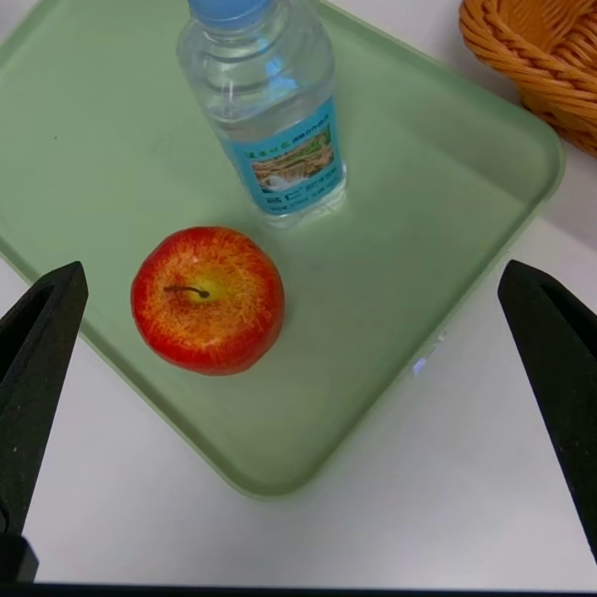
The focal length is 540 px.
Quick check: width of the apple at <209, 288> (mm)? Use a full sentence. A gripper closing on the apple at <209, 288> needs an opening of about 75 millimetres.
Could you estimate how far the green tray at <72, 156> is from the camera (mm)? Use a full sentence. From the viewpoint of this photo, the green tray at <72, 156> is 381 millimetres away.
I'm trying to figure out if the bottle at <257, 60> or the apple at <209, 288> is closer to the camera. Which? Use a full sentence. The nearer to the camera, of the bottle at <257, 60> and the apple at <209, 288>, is the bottle.
